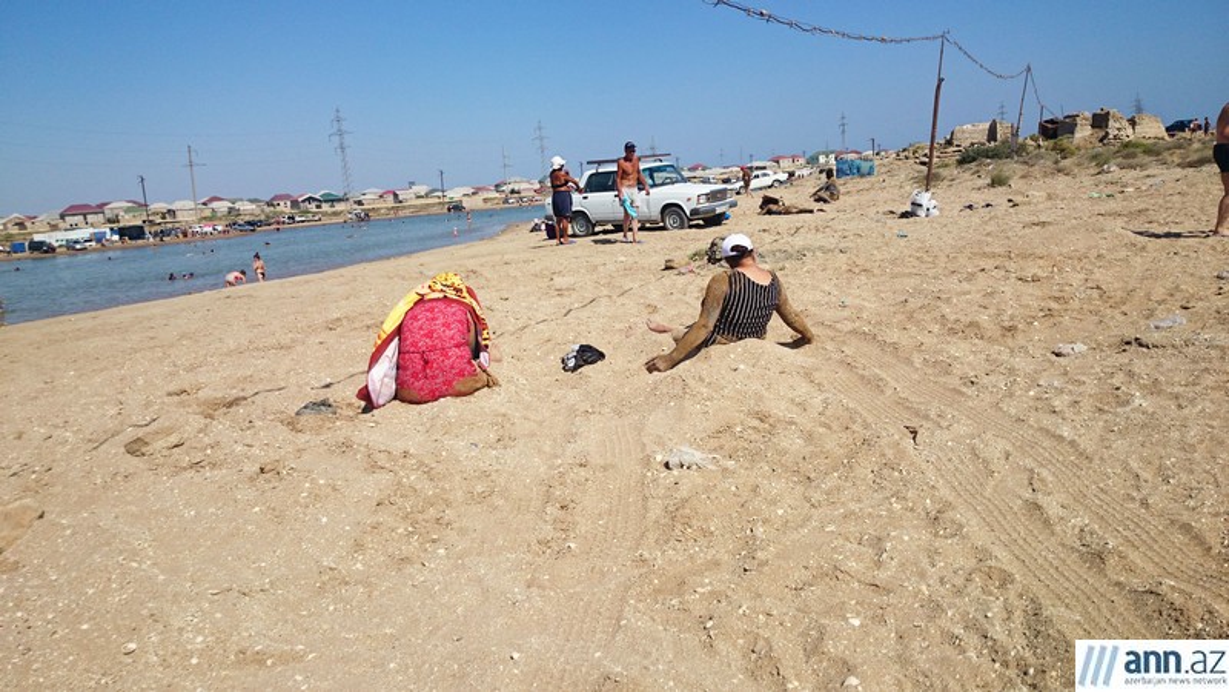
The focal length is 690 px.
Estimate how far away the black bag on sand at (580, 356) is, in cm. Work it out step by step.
Opposite edges: (561, 368), (604, 352)
Actual size: about 39.3 cm
Apparent size = sqrt((604 - 561)^2 + (368 - 352)^2) = 46 px
Depth = focal length * actual size / apparent size = 690 * 39.3 / 46 = 589.5 cm
